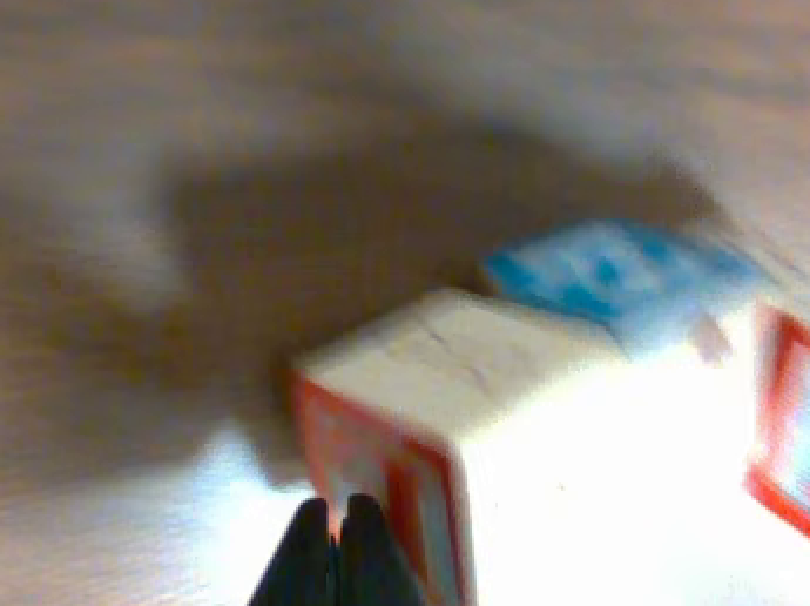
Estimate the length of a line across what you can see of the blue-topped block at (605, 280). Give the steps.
True size ≈ 3.5 cm
Opposite edges: (497, 253), (725, 310)
Size in pixels = √((725 − 497)² + (310 − 253)²) = 235 px
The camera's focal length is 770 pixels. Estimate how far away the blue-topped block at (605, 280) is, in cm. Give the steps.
Depth = focal length × true size / size in pixels = 770 × 3.5 / 235 = 11.5 cm
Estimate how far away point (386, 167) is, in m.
0.10
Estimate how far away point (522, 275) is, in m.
0.12
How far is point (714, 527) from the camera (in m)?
0.17
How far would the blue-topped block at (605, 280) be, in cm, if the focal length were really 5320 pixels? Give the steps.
Depth = focal length × true size / size in pixels = 5320 × 3.5 / 235 = 79.2 cm
